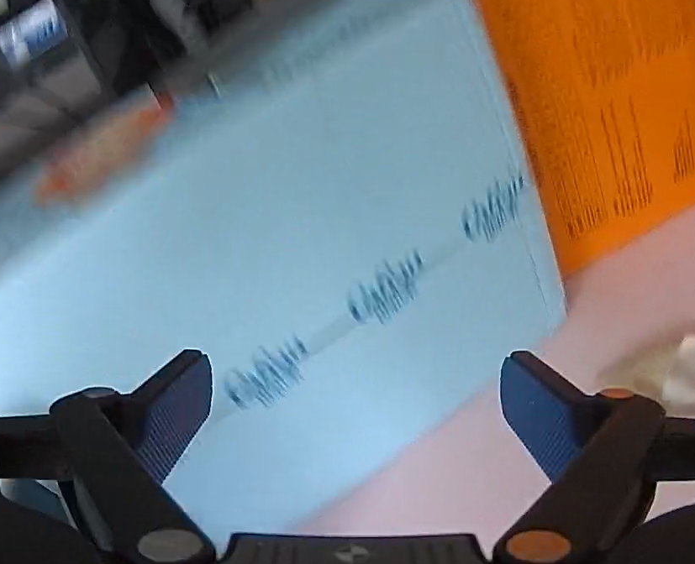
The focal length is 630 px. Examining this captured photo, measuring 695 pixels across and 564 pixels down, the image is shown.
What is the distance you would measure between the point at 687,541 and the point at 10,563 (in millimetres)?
74

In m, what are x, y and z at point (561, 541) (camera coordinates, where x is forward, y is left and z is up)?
(0.065, -0.024, -0.030)

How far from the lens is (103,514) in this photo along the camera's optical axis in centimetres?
6.9

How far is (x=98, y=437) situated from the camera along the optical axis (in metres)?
0.088

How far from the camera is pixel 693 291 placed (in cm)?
39.3

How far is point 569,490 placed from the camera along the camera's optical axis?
0.075 meters

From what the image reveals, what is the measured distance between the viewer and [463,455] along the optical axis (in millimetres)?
387

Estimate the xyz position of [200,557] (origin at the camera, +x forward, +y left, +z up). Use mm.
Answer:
(63, 16, -30)

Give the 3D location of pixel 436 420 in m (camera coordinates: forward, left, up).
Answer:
(0.415, -0.059, -0.093)

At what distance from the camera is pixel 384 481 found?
0.398 m

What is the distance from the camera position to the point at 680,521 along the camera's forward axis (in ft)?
0.206

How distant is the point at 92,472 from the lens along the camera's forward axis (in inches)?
3.05

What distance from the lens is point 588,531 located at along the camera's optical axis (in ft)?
0.217
